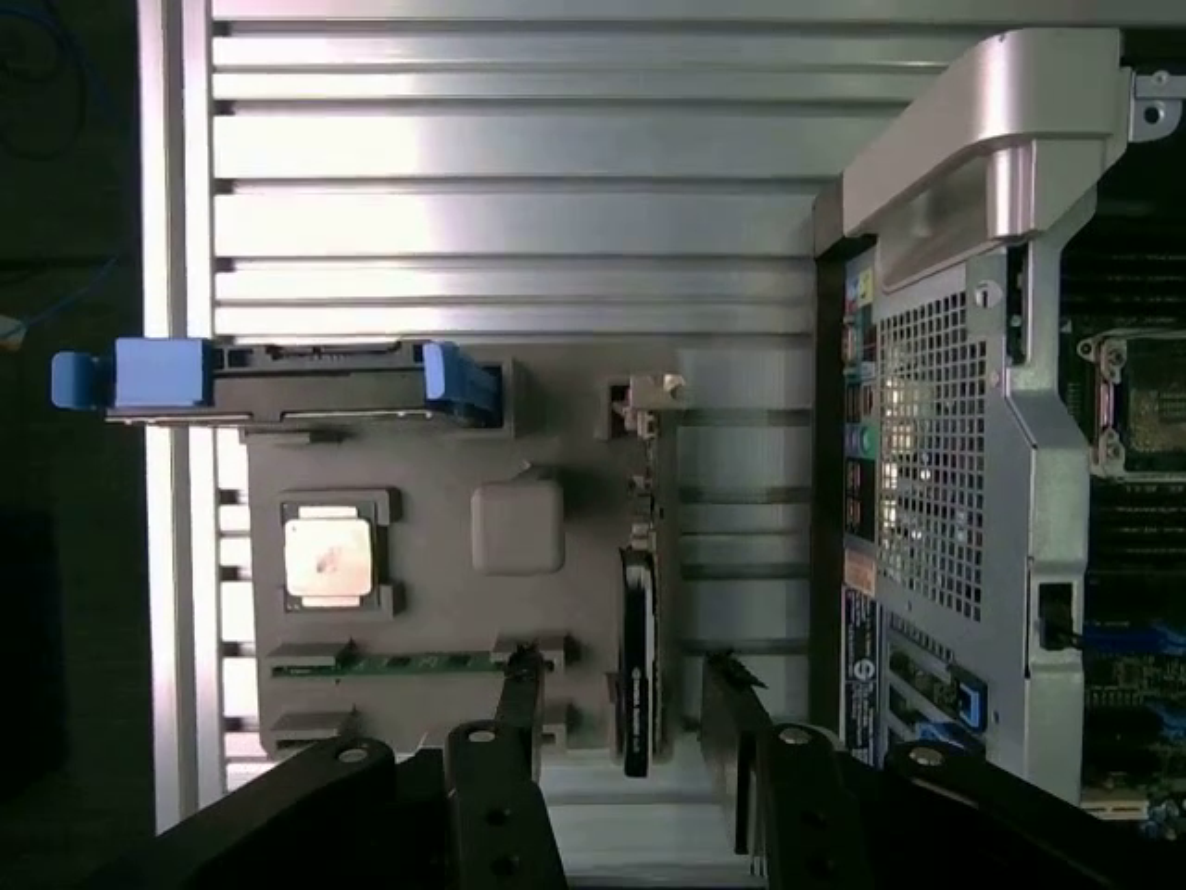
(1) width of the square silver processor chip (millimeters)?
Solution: 43
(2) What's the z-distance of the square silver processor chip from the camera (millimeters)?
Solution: 354
